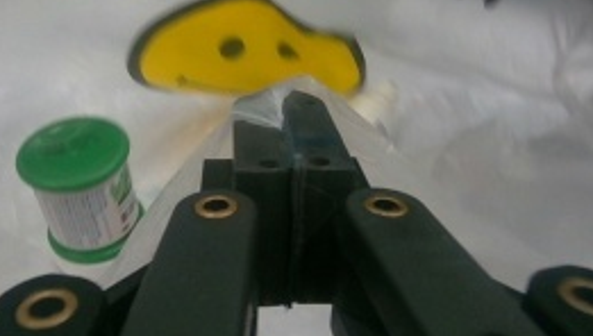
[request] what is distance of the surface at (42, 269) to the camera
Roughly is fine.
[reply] 191 mm.
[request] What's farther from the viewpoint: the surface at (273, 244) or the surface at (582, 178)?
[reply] The surface at (582, 178).
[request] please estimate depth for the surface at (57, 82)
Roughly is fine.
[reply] 272 mm.
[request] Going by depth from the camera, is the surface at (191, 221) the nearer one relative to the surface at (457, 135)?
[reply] Yep.
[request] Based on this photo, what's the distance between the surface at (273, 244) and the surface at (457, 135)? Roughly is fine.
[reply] 206 mm.
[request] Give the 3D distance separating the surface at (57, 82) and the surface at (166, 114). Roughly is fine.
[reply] 69 mm.
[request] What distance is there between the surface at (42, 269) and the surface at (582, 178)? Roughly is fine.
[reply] 267 mm.
